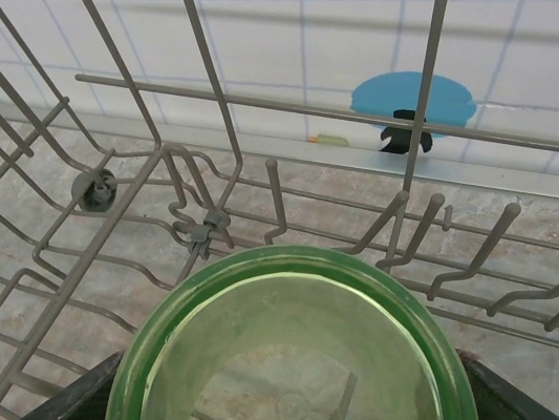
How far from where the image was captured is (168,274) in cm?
28.3

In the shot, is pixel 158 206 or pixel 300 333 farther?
pixel 158 206

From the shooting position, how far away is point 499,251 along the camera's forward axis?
10.23 inches

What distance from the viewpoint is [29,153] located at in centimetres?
25.5

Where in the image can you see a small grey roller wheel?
(94,190)

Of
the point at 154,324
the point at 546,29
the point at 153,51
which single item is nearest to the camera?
the point at 154,324

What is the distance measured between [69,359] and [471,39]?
0.324 metres

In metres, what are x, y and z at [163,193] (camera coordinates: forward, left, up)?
(0.327, 0.093, 0.013)

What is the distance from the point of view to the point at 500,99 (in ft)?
0.937

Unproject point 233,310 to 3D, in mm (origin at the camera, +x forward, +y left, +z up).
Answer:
(93, 11, -23)

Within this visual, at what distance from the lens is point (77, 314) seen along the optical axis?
0.897 feet

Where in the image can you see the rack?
[255,98]

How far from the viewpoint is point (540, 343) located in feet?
0.733

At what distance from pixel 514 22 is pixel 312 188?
164 mm

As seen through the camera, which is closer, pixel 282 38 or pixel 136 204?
pixel 282 38

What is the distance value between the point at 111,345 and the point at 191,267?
78mm

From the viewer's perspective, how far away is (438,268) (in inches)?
10.14

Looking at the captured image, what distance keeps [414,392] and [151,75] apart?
0.360m

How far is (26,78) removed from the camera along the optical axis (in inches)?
16.92
